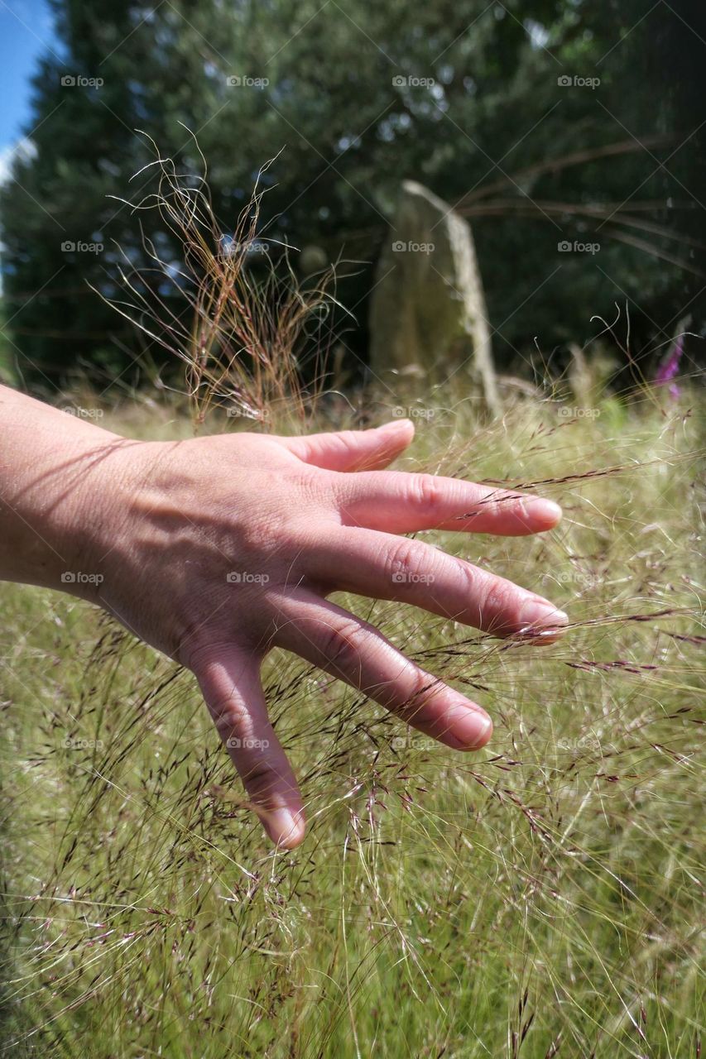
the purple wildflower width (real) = 0.05m
